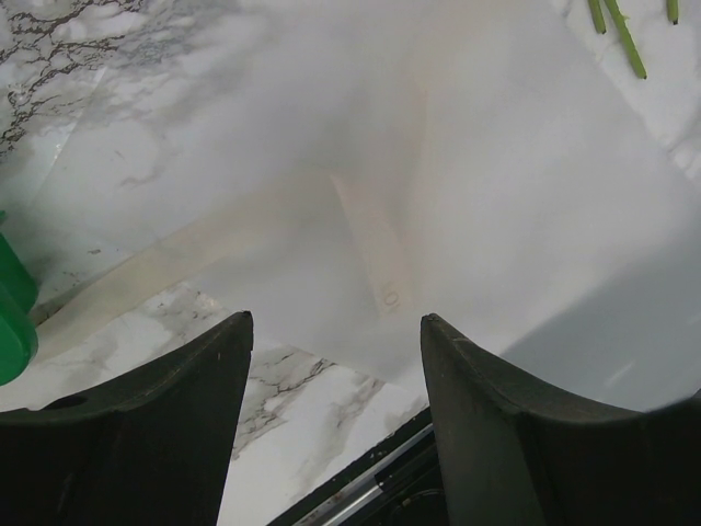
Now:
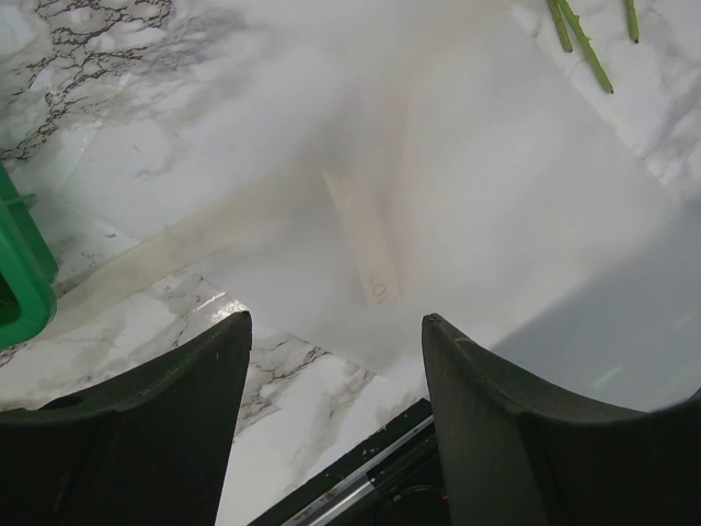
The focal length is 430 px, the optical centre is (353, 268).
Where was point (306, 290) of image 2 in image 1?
[312, 302]
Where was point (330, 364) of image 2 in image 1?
[337, 375]
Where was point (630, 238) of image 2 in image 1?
[651, 234]
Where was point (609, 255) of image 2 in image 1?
[629, 253]
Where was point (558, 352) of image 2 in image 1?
[571, 352]
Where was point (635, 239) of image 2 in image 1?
[657, 235]
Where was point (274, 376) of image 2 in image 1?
[279, 389]
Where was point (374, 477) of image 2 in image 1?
[382, 481]
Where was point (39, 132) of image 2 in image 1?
[5, 137]
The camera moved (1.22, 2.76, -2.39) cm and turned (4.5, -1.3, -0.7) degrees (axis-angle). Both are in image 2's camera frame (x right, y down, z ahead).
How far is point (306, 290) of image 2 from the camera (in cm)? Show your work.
Match in image 1: (312, 302)
Lens distortion: small
With the camera's turn undone = (312, 302) rotated by (-4.5, 1.3, 0.7) degrees = (321, 336)
Shift in y = 336 - 290 = 46 px
Pixels from centre = 336 - 268 = 68 px
Depth = (focal length * move down - pixels from centre * move ahead) / shift = (430 * 2.76 - 68 * (-2.39)) / 46 = (1186.8 - (-162.52)) / 46 = 1349.32 / 46 = 29.3 cm
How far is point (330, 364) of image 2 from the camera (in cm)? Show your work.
Match in image 1: (337, 375)
Lens distortion: small
With the camera's turn undone = (337, 375) rotated by (-4.5, 1.3, 0.7) degrees = (345, 411)
Shift in y = 411 - 364 = 47 px
Pixels from centre = 411 - 268 = 143 px
Depth = (focal length * move down - pixels from centre * move ahead) / shift = (430 * 2.76 - 143 * (-2.39)) / 47 = (1186.8 - (-341.77)) / 47 = 1528.57 / 47 = 32.5 cm
